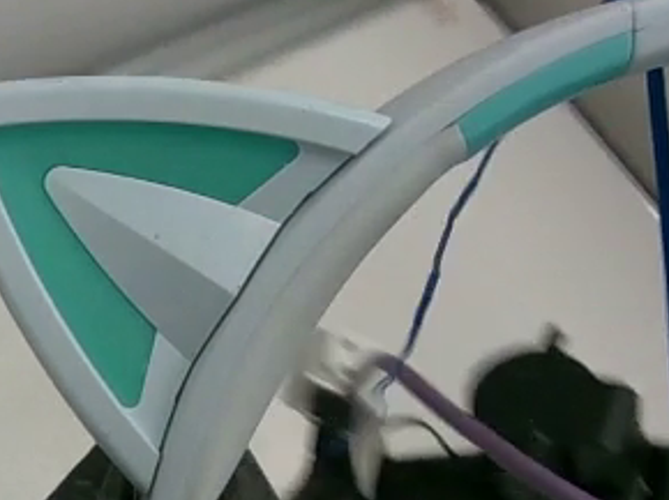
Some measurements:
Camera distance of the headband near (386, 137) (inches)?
4.6
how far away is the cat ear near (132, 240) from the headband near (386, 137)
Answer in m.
0.034
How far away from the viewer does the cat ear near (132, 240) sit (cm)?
11.0
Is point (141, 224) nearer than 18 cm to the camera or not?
yep
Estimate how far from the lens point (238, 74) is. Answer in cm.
76.0
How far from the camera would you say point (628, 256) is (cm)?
81.9
